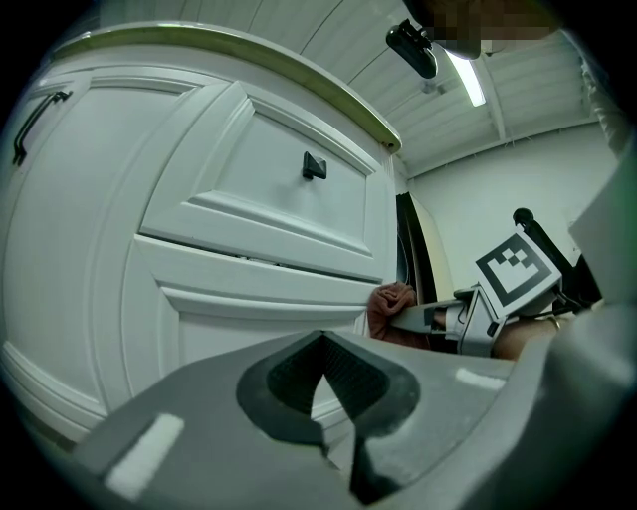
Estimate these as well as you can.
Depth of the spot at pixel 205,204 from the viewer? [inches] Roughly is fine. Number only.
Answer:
4
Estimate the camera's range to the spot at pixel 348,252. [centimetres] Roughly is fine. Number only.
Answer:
19
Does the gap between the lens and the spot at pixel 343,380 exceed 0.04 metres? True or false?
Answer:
true
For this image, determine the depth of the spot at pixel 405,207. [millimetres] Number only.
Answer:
1760
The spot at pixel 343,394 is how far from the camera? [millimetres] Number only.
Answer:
78
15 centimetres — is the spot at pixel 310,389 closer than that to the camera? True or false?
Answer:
true
